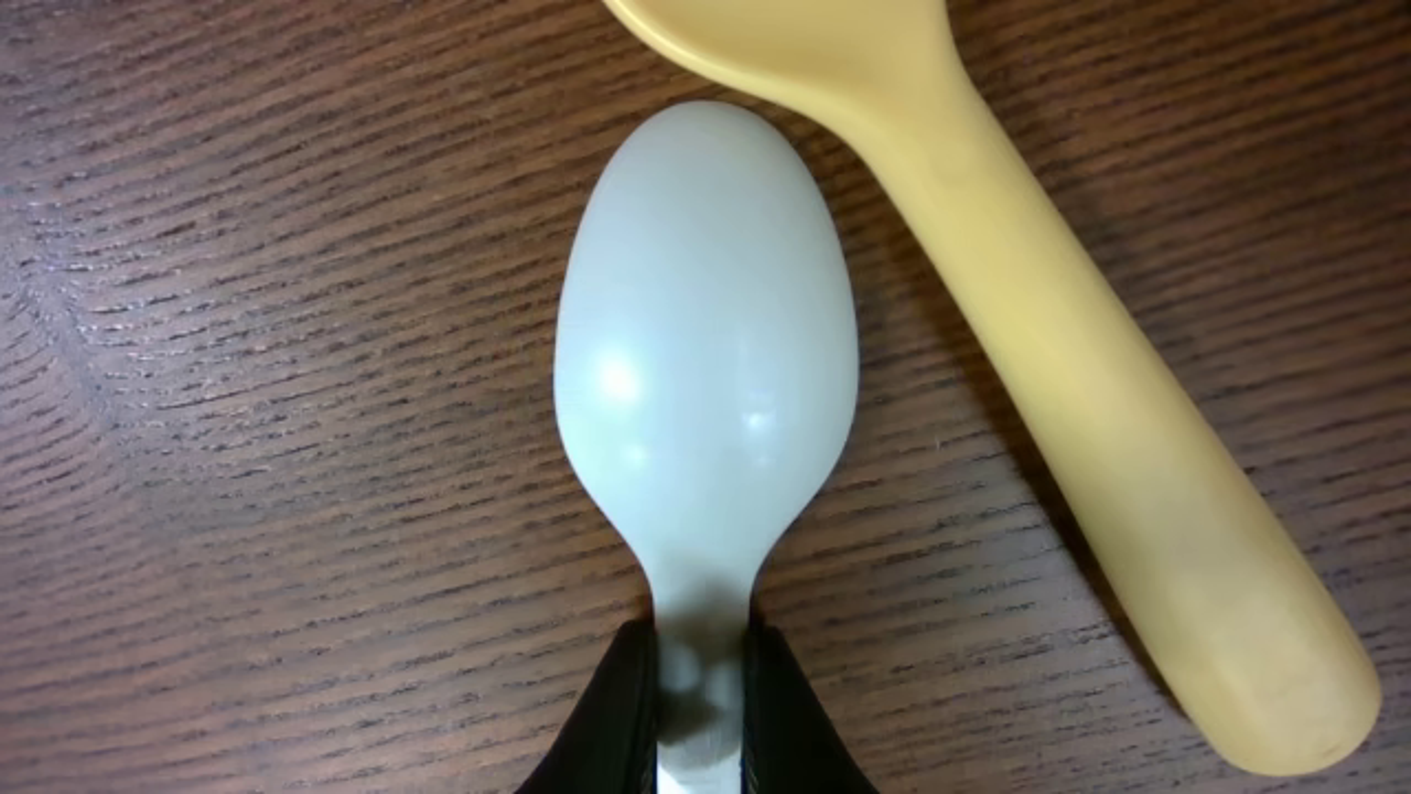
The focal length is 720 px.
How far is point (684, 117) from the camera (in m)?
0.08
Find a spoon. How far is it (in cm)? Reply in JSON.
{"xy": [708, 327], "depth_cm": 7.8}
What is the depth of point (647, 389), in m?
0.08
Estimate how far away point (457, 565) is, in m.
0.10
